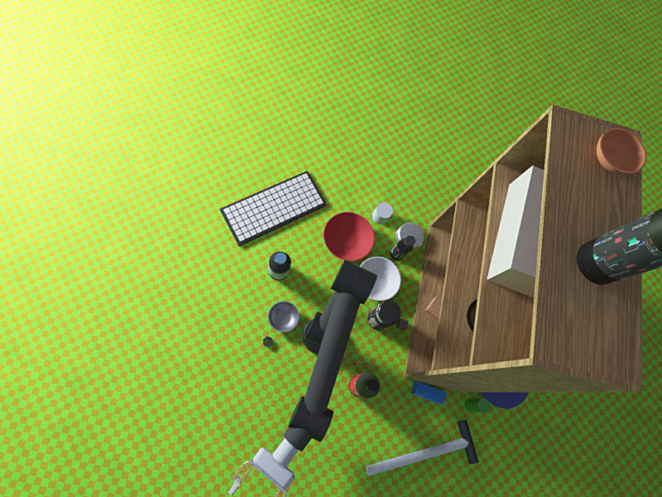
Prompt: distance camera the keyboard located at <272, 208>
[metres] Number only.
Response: 1.38

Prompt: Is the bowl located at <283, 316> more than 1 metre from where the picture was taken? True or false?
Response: true

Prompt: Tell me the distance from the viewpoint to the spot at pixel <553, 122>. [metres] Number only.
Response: 0.84

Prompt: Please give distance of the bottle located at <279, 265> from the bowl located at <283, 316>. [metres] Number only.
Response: 0.17

